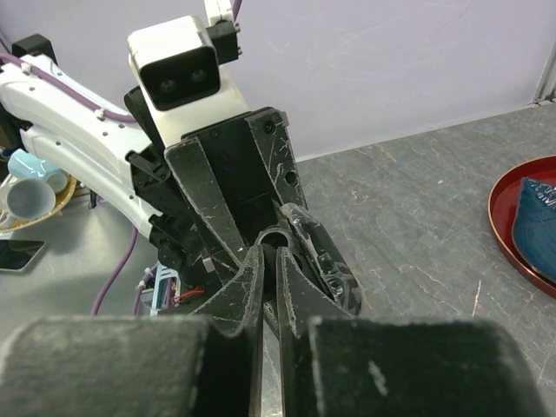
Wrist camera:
hey which is further back, point [440, 238] or point [262, 235]
Answer: point [440, 238]
How far does point [345, 89] lie from the point of view of this shot, in cm? Roughly is fine. Just the number.
Answer: 69
At what distance from the camera does point [105, 149] appear, in cm? Roughly is fine. Just the number.
Answer: 34
Could you estimate how far point [473, 128] is from the camera, in cm? Roughly is fine. Just the number.
Answer: 68
From the camera's point of view, which is nearer: point [469, 109] or point [305, 188]?
Answer: point [305, 188]
